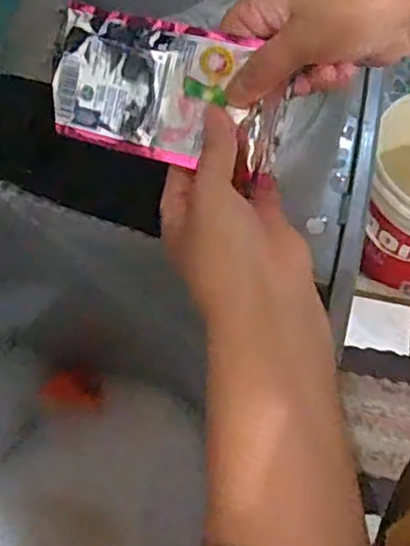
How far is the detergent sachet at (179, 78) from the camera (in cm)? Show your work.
Opposite edges: (53, 68), (281, 117)
Physical span ≈ 12.6 cm
Span in pixels = √((281 − 53)² + (117 − 68)²) = 233 px
Focal length ≈ 670 px
Depth = focal length × physical span / span in pixels = 670 × 12.6 / 233 = 36.2 cm
